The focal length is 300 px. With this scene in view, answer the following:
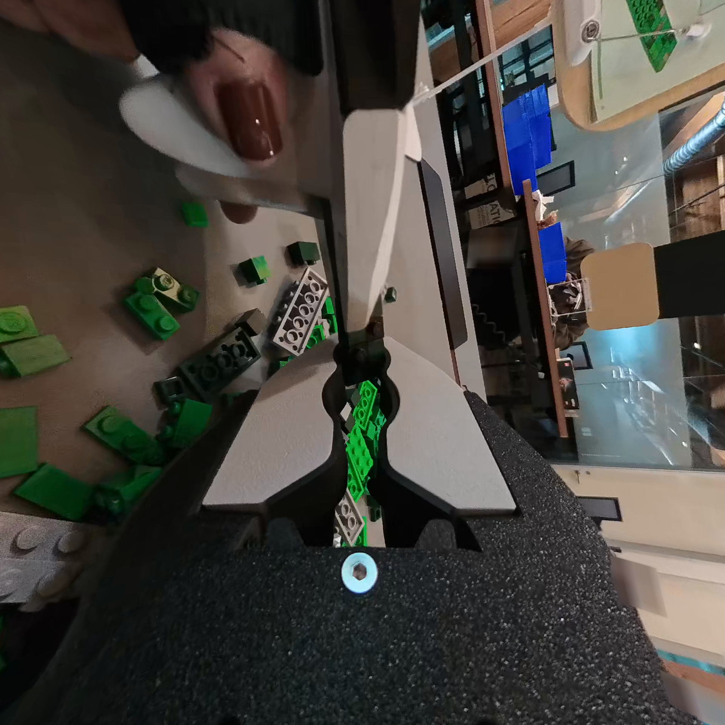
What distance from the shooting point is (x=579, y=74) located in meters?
0.26

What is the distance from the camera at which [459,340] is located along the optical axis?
1.467ft

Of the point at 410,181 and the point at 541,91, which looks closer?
the point at 410,181

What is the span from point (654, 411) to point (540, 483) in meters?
4.21

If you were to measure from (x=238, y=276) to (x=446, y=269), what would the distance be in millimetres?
356

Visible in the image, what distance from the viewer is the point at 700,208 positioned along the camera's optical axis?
2.77 m

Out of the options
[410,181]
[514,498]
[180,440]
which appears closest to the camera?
[514,498]

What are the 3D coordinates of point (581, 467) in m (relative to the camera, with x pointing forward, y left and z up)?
(3.385, -2.440, -1.166)

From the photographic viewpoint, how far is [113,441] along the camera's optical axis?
3.46 inches

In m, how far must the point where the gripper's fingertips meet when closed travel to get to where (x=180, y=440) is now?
0.08

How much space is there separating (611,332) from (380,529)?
3880 millimetres

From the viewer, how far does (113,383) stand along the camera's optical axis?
0.303 feet

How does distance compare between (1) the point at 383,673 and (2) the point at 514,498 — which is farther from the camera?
(2) the point at 514,498

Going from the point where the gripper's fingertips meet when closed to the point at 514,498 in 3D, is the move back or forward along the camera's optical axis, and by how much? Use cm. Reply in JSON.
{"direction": "back", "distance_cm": 7.8}

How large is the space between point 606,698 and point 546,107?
201.6 cm

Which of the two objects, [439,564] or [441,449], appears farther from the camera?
[441,449]

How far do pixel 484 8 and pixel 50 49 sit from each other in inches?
76.28

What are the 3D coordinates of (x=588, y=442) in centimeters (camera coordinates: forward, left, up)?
(341.2, -253.1, -89.6)

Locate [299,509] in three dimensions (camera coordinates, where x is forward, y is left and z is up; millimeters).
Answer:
(67, 14, -33)

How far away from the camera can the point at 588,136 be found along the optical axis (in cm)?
288.6

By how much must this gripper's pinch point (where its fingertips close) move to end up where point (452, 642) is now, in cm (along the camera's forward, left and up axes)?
(-10.1, -1.2, -4.9)

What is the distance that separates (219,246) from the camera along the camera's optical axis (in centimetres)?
12.9

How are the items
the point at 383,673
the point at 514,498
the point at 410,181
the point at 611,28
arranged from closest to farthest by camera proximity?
the point at 383,673 < the point at 514,498 < the point at 611,28 < the point at 410,181

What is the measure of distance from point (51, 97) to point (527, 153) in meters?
1.76

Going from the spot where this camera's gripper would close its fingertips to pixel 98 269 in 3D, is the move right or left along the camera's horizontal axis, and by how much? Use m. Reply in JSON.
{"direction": "left", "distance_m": 0.081}

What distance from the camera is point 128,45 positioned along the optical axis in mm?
76

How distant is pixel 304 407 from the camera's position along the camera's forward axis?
88 mm
